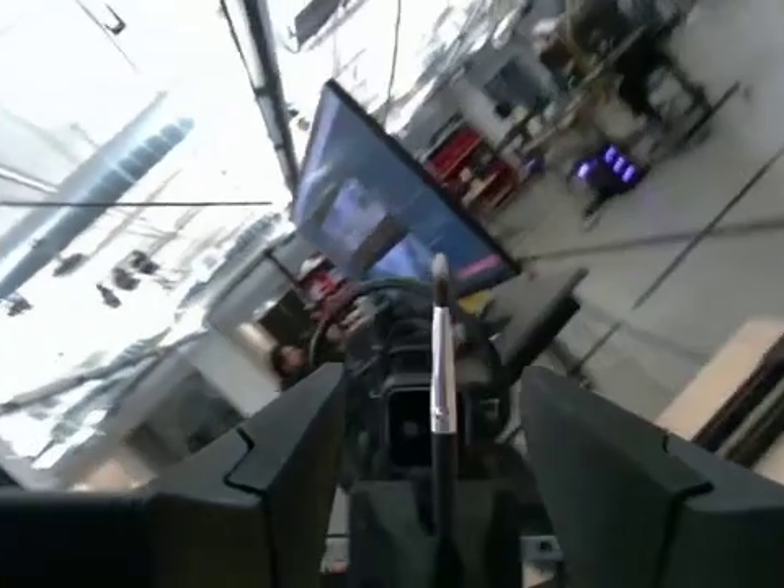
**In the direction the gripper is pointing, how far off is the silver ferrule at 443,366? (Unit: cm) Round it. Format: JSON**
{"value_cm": 5}

